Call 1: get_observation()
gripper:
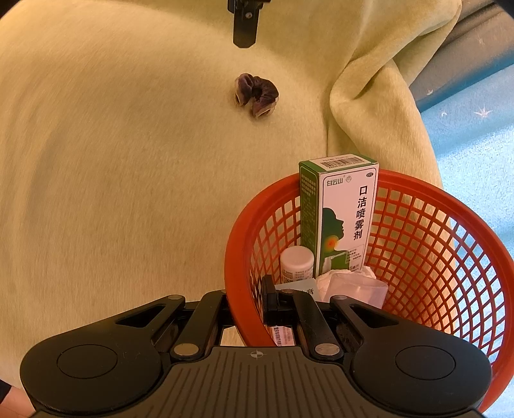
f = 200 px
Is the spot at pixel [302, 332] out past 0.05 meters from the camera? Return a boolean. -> True
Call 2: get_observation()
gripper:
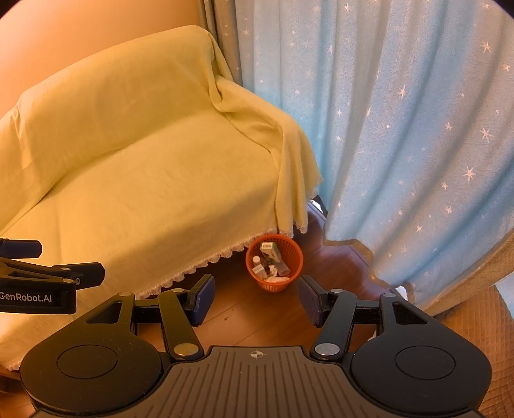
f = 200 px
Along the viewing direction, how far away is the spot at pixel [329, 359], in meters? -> Roughly 0.05 meters
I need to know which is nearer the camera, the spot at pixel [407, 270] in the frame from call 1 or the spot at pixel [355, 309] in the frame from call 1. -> The spot at pixel [355, 309] in the frame from call 1
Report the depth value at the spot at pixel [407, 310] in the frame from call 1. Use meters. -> Roughly 0.16 meters
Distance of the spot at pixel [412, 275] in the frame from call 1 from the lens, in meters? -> Roughly 0.17 meters
